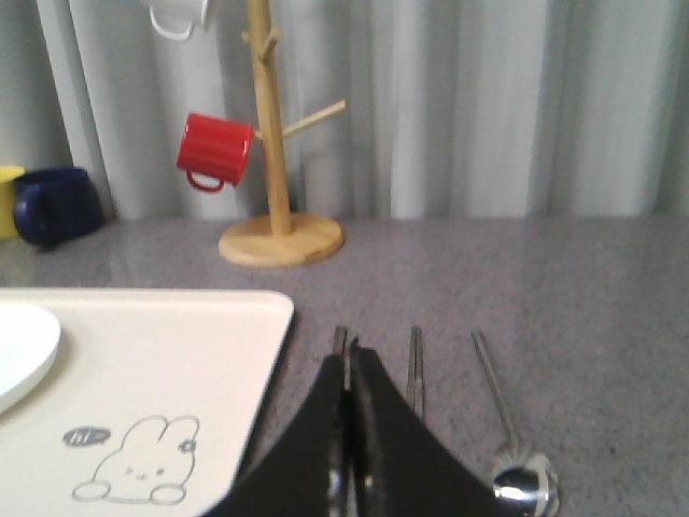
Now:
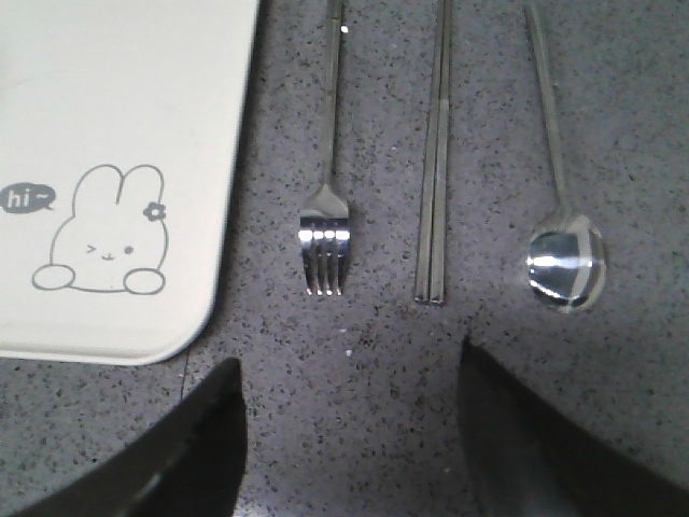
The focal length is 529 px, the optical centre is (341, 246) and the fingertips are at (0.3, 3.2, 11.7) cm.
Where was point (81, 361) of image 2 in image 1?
out of view
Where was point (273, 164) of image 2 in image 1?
[287, 417]
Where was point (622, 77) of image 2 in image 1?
[548, 371]
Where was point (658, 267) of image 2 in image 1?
[603, 491]
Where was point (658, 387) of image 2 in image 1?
out of view
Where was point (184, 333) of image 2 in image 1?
out of view
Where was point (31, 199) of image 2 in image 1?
[90, 438]
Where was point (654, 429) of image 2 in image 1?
out of view
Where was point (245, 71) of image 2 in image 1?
[273, 363]
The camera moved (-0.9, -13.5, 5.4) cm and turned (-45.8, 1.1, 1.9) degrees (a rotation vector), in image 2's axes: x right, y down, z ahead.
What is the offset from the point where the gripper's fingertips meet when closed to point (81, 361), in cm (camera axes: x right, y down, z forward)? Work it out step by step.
Match in image 1: out of view, so can't triangulate
Depth: about 23.8 cm
Right of the camera = (x - centre x) * depth / focal length = (81 - 341) * 23.8 / 529 = -11.7 cm
Down from the camera = (y - centre y) * depth / focal length = (361 - 246) * 23.8 / 529 = 5.2 cm
From the fingertips = (right, down, depth) - fingertips = (-11.7, 5.2, 23.8) - (0.3, 3.2, 11.7) = (-12.0, 2.0, 12.1) cm
Between the fingers? no
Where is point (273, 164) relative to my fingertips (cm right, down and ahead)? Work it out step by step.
Match in image 1: (287, 417)
Lens distortion: small
With the camera's turn undone = (287, 417) rotated by (45.8, -1.1, -1.9) degrees = (270, -32)
Disparity in y = -32 - 164 = -196 px
Pixels from centre = -32 - 246 = -278 px
Depth = (focal length * move down - pixels from centre * move ahead) / disparity = (529 * (-13.5) - (-278) * 5.4) / (-196) = (-7141.5 - (-1501.2)) / (-196) = -5640.3 / (-196) = 28.8 cm
Right of the camera = (x - centre x) * depth / focal length = (273 - 341) * 28.8 / 529 = -3.7 cm
Down from the camera = (y - centre y) * depth / focal length = (164 - 246) * 28.8 / 529 = -4.5 cm
From the fingertips = (right, down, depth) - fingertips = (-3.7, -4.5, 28.8) - (0.3, 3.2, 11.7) = (-4.0, -7.7, 17.1) cm
Between the fingers? no
